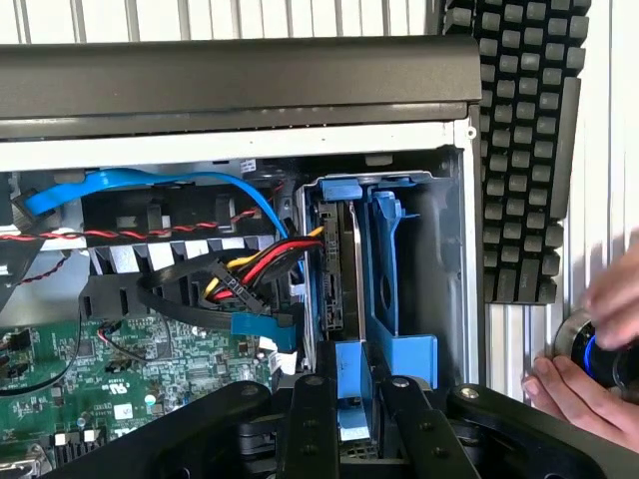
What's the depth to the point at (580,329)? 35.7 cm.
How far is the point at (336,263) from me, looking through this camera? 18.0 cm.
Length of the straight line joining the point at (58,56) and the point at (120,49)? 2.2 cm.
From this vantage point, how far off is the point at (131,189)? 21.4 cm.
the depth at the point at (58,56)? 14.4 cm.
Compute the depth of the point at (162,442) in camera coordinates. 7.9 cm.
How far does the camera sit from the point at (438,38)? 16.1 cm.
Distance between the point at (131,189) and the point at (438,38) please 17.0 cm.
